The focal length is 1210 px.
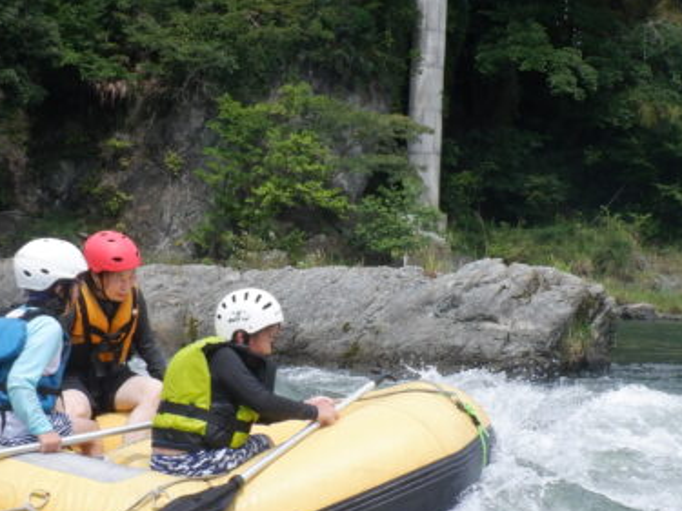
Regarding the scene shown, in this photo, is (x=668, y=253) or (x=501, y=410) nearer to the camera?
(x=501, y=410)

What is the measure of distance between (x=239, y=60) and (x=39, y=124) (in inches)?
143

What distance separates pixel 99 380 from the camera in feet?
20.0

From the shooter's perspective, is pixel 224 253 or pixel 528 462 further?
pixel 224 253

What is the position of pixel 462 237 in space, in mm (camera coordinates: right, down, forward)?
(2254, -332, 22504)

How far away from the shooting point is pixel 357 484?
4.84 metres

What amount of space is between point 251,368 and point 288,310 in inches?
289

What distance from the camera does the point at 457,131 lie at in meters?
23.8

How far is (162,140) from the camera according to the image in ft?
64.9

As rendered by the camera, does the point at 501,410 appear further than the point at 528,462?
Yes

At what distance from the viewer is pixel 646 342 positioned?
1525 centimetres

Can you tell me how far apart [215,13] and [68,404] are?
15019 millimetres

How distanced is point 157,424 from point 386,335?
6.77 meters

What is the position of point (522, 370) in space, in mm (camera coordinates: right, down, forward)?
(1703, 1075, 11353)

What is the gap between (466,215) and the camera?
22911mm

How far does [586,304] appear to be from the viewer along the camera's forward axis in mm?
12120

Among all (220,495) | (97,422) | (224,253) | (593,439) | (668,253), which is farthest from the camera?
(668,253)

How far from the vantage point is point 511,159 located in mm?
23449

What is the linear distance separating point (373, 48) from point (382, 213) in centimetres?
314

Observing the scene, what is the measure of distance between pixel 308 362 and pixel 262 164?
23.1 feet

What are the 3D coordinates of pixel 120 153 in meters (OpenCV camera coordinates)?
(-3.62, -1.67, 19.95)

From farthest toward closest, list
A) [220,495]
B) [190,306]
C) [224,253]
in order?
[224,253], [190,306], [220,495]

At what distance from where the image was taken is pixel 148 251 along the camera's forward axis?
61.8ft
